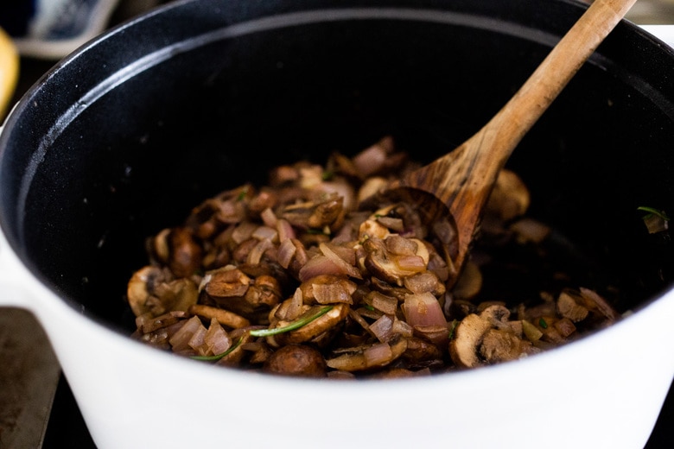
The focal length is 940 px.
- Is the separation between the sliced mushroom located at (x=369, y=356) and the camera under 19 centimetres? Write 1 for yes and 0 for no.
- 0
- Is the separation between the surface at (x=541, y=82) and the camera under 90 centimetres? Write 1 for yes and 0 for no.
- 1
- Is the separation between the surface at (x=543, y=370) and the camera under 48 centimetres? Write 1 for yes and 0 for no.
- 1
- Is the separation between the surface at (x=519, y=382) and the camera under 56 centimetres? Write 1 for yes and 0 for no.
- 1
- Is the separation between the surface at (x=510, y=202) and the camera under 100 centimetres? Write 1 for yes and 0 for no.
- 1
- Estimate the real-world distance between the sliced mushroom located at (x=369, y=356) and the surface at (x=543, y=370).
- 84 millimetres.
